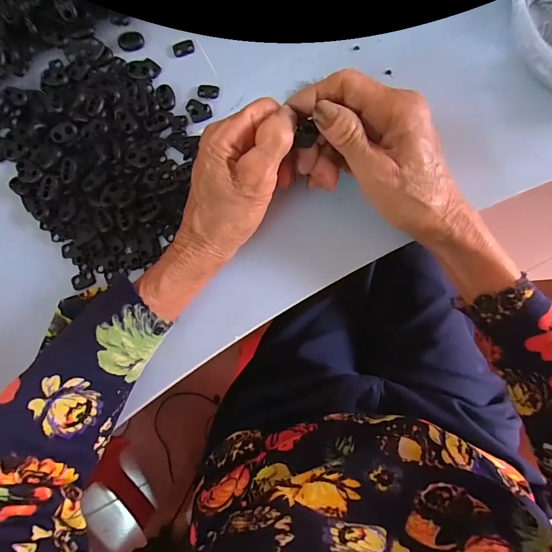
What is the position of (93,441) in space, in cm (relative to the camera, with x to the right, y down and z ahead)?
(-12.7, 11.5, 24.4)

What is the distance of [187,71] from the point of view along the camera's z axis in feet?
0.979

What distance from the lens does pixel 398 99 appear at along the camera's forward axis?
0.208 metres

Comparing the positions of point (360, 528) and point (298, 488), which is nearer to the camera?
point (360, 528)

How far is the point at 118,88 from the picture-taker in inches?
11.53

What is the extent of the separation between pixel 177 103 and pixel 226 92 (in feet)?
0.139

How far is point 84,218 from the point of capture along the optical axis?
28.5 centimetres

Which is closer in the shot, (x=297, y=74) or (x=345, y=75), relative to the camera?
(x=345, y=75)

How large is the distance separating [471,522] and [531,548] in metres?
0.038

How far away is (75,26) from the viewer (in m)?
0.292

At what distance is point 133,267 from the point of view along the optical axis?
0.284m

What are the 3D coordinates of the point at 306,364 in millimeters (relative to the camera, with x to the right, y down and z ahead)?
(35, 100, 398)

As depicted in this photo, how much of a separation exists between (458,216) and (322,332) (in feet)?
0.791

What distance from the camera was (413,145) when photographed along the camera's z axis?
0.210 meters

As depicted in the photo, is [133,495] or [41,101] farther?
[133,495]

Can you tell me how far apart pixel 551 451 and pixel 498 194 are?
18.7cm

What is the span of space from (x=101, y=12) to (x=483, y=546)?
1.554 ft

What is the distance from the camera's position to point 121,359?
23.5 centimetres

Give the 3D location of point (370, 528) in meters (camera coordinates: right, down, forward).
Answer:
(0.065, 0.174, 0.241)

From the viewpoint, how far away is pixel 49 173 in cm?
28.2

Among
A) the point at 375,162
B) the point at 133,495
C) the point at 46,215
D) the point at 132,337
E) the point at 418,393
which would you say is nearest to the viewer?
the point at 375,162

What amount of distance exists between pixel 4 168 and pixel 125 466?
93.3 centimetres

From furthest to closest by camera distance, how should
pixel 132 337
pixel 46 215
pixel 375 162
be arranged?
pixel 46 215, pixel 132 337, pixel 375 162
